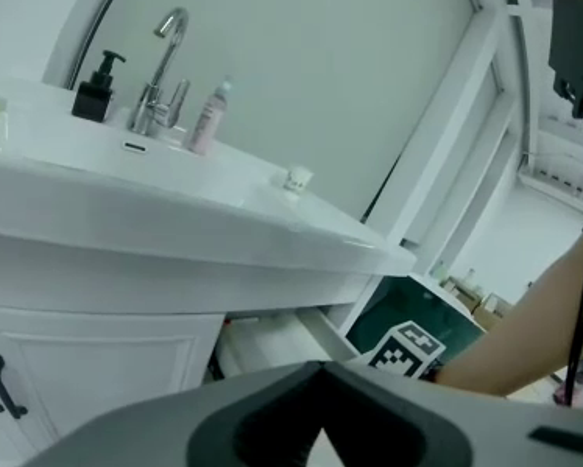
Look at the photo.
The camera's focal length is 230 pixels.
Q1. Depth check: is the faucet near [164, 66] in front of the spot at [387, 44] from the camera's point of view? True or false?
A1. true

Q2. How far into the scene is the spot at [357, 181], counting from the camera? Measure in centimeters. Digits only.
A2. 132.1

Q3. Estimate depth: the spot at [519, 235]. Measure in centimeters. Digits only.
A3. 264.9

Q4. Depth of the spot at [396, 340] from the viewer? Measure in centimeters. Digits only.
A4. 24.2

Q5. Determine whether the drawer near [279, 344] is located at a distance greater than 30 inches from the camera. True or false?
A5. false

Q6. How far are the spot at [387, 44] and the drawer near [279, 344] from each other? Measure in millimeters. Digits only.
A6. 1340

